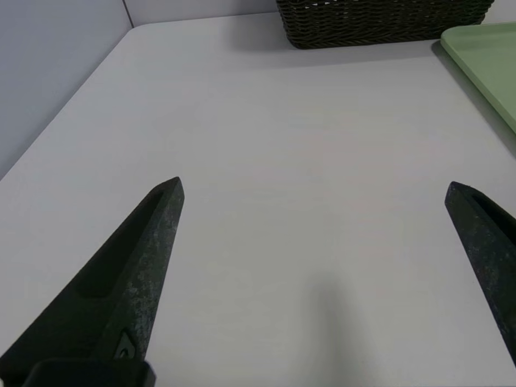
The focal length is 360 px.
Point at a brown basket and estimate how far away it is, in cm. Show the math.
Location: (325, 22)
Opposite edges: (283, 24), (472, 24)
Apparent size = 472 - 283 = 189 px
Physical size ≈ 22.6 cm
Distance = focal length × physical size / apparent size = 360 × 22.6 / 189 = 43.0 cm
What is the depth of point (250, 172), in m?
0.277
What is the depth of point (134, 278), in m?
0.081
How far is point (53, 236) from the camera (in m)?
0.245
